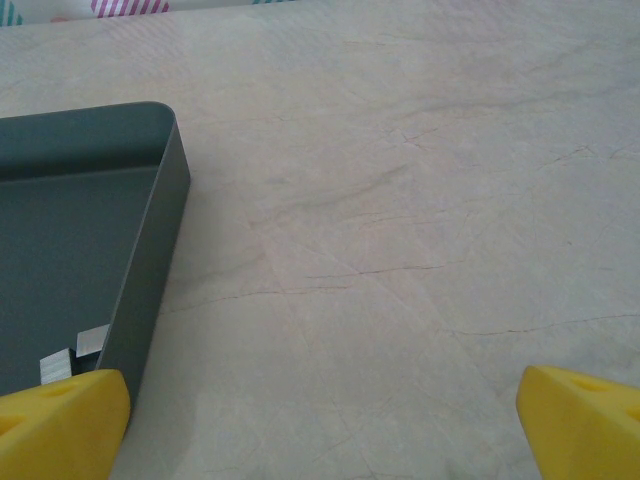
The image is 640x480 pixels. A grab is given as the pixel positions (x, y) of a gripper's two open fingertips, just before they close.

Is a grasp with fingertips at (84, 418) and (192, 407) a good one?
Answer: No

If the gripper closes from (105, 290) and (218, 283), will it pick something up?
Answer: Yes

